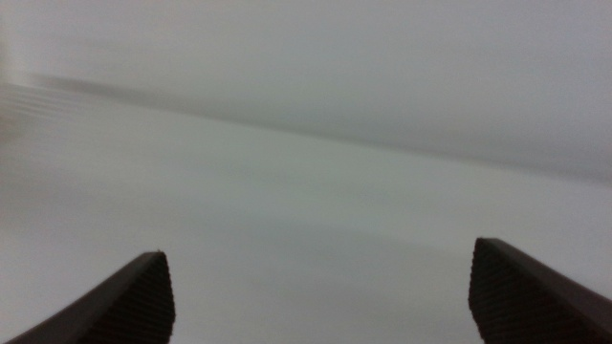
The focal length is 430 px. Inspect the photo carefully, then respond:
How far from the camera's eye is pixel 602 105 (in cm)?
51.8

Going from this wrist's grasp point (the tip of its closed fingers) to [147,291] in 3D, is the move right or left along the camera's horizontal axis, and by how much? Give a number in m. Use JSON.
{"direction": "left", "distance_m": 0.046}

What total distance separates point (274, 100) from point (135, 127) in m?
0.208

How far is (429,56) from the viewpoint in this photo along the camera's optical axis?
0.558 m

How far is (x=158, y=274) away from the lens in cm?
11.5

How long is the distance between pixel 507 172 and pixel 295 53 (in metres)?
0.324

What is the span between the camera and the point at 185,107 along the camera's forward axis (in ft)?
2.348

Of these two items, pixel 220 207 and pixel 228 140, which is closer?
pixel 220 207

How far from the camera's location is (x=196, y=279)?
1.264ft

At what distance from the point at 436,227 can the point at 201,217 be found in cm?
24.4

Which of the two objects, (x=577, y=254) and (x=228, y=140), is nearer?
(x=577, y=254)

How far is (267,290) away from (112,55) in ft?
1.820

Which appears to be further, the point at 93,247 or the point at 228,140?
the point at 228,140

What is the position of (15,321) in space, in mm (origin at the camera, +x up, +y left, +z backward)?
(-119, 229, -349)

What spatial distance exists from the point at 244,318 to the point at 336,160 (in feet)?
0.843

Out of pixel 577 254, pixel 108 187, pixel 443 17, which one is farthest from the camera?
pixel 443 17

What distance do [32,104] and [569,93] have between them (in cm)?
74.1

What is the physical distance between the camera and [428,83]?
0.577 m

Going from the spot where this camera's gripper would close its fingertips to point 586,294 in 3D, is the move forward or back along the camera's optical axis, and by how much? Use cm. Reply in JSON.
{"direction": "back", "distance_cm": 3.0}

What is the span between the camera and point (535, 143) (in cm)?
57.1

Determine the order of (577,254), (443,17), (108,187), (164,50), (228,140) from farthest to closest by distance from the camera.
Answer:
(164,50) > (228,140) > (443,17) > (108,187) > (577,254)

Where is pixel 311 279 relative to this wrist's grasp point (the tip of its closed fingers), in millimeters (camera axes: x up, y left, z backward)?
(-62, -3, -266)

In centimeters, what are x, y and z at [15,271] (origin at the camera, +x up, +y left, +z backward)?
(-8.8, 25.6, -39.2)

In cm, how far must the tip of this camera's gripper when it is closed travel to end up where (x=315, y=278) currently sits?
27.4

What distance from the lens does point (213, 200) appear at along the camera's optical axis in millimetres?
481

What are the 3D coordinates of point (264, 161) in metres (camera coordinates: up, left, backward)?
(0.016, 0.045, -0.547)

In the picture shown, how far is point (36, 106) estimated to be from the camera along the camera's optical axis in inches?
25.53
